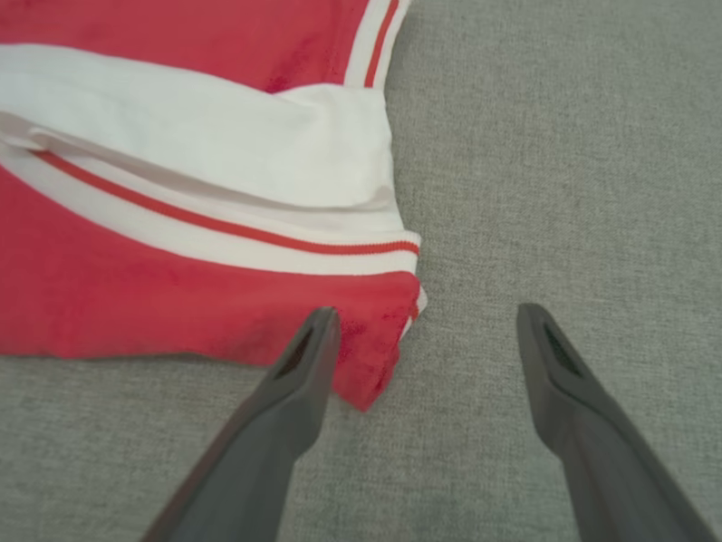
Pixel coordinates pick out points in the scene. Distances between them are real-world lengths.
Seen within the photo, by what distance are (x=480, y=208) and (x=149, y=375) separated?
0.398 ft

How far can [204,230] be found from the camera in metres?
0.14

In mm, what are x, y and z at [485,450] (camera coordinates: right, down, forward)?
(37, 53, 128)

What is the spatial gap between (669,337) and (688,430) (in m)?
0.03

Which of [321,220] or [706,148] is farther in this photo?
[706,148]

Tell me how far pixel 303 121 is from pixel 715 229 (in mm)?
160

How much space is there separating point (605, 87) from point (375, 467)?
0.18m

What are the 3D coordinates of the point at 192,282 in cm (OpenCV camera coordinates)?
(-5.0, 0.4, 13.7)

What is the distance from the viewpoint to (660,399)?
0.435 ft

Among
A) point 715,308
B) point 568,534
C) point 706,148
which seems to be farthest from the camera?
point 706,148

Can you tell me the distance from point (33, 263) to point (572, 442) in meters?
0.15

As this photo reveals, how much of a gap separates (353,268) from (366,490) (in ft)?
0.21

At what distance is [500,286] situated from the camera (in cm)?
14.8

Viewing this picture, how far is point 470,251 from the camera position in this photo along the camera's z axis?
15.3 cm

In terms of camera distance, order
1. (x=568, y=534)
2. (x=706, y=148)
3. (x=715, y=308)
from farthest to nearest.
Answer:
(x=706, y=148)
(x=715, y=308)
(x=568, y=534)

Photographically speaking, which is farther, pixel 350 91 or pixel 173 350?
pixel 350 91

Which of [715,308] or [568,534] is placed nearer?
[568,534]

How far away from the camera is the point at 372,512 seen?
0.12 meters

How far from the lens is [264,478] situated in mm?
70

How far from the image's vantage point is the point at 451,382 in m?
0.14

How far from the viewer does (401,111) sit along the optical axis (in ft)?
0.59

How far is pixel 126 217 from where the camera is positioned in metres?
0.14

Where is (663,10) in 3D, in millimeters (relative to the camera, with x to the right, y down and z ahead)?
(158, -138, 217)
